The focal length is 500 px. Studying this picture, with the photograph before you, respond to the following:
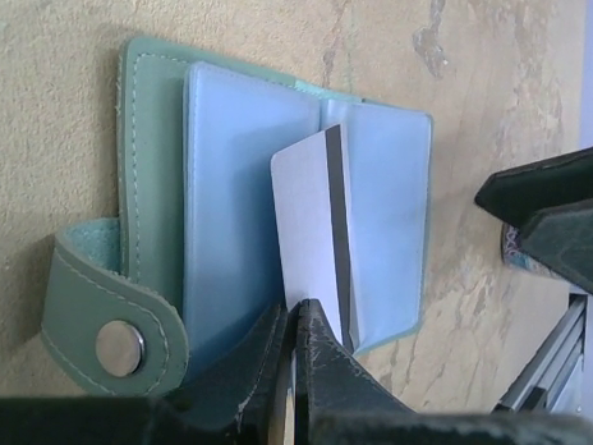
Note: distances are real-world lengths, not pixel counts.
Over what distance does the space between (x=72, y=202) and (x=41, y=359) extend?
3.5 cm

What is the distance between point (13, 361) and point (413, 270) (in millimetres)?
155

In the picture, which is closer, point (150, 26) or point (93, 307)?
point (93, 307)

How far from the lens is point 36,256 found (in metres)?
0.108

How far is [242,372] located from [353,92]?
5.15 inches

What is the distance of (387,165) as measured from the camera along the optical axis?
190 mm

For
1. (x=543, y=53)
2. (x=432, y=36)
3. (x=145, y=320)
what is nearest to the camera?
(x=145, y=320)

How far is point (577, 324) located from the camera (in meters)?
0.569

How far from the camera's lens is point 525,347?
1.377 feet

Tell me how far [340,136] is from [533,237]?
2.63 inches

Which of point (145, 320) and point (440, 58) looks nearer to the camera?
point (145, 320)

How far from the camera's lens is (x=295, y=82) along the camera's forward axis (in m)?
0.159

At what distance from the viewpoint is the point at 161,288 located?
4.65 inches

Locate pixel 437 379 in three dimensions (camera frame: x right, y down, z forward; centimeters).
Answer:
(8.1, 9.0, 27.9)

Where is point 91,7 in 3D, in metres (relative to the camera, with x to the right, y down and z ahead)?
(-0.045, -0.048, 0.112)

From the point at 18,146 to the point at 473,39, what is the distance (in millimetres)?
247

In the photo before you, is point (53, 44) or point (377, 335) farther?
point (377, 335)

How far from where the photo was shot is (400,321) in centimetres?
21.1

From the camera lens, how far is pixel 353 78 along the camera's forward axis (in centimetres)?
18.9

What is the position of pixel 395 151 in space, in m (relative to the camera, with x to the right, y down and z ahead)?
(0.039, -0.028, 0.193)

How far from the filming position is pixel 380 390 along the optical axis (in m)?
0.076

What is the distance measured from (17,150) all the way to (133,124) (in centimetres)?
2.4

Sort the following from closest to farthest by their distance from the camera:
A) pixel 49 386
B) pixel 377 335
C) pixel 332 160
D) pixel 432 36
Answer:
1. pixel 49 386
2. pixel 332 160
3. pixel 377 335
4. pixel 432 36
